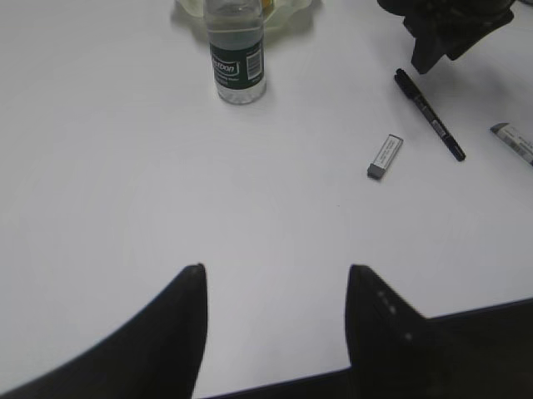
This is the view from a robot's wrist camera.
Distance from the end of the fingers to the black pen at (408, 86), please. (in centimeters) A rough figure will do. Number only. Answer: 42
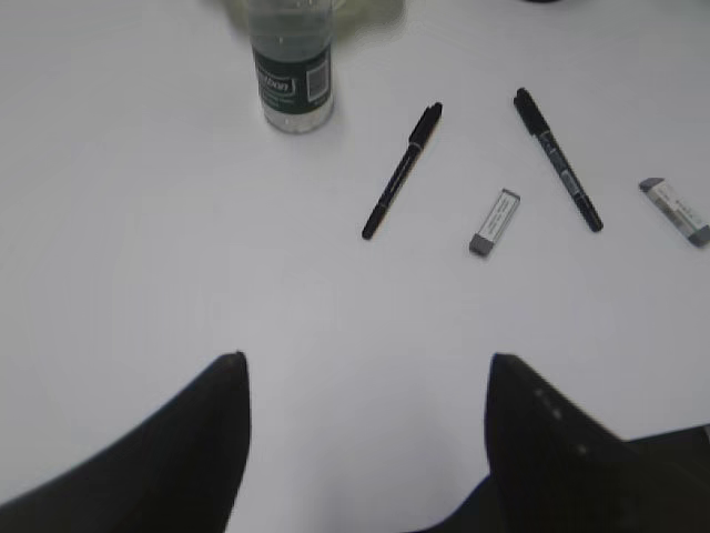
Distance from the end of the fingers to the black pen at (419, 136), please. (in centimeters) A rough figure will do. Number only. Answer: 35
